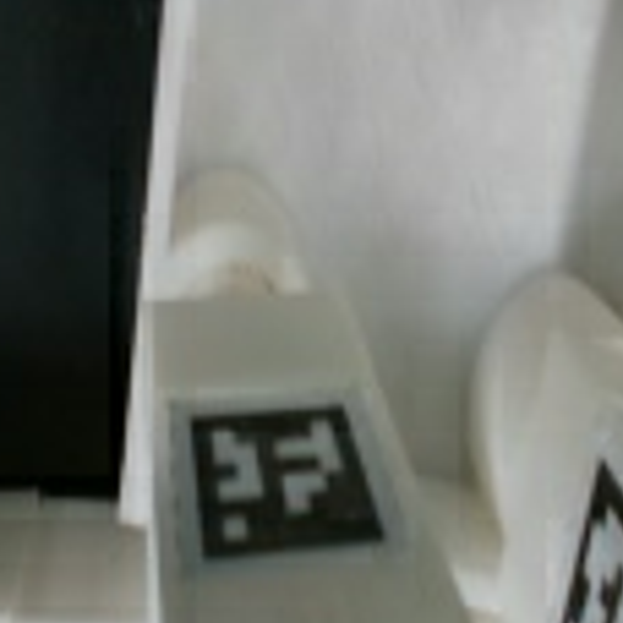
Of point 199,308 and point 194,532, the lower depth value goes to point 194,532.
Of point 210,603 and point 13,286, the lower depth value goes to point 210,603.
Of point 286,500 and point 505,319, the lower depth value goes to point 286,500.
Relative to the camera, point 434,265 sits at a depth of 175 millimetres.
